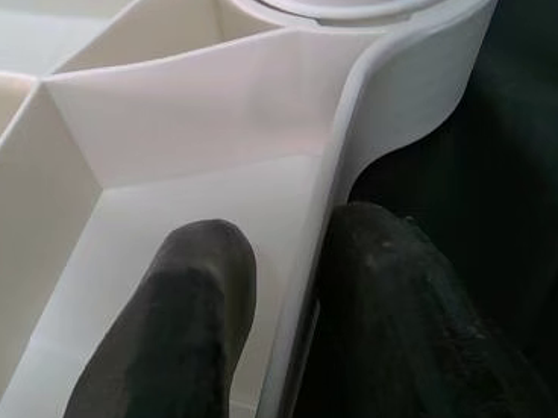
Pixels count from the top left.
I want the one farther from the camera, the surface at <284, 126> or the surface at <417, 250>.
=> surface at <284, 126>
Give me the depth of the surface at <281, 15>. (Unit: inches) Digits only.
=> 4.5
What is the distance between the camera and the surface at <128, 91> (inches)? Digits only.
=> 4.9
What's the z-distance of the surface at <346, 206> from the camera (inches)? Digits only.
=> 3.9
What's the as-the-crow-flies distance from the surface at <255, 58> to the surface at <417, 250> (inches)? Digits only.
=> 2.2
